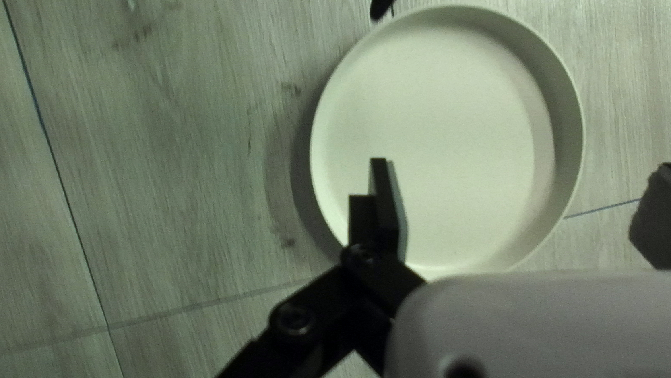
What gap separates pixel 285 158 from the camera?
1.302 ft

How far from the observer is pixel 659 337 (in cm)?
6.9

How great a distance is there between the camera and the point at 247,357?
9.1 cm

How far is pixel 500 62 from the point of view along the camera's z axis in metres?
0.39

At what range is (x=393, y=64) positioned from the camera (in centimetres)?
38.6

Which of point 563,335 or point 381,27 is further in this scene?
point 381,27

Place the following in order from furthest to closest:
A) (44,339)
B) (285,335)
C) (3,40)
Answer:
(44,339)
(3,40)
(285,335)

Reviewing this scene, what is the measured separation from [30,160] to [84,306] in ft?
0.46

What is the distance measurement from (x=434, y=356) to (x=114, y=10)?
39.4 cm

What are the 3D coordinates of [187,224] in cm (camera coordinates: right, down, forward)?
(-13.5, 3.2, 39.9)

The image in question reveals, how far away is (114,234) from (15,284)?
99mm

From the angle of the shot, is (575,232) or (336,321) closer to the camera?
(336,321)

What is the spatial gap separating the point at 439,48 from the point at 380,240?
32.0 centimetres

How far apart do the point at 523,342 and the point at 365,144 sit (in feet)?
1.10

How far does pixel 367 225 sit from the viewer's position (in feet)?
0.40

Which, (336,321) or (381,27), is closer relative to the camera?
(336,321)

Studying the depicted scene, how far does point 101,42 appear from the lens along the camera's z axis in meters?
0.36

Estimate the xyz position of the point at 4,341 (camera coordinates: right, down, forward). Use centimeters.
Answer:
(-30.3, 14.0, 40.3)

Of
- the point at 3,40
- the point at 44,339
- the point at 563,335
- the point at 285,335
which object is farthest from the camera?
the point at 44,339

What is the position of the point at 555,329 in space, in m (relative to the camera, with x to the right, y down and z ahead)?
(0.036, 0.023, 0.070)

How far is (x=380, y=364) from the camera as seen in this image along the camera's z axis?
0.11m

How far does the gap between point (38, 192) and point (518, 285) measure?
42.1 cm

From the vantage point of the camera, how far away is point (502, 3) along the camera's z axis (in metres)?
0.39
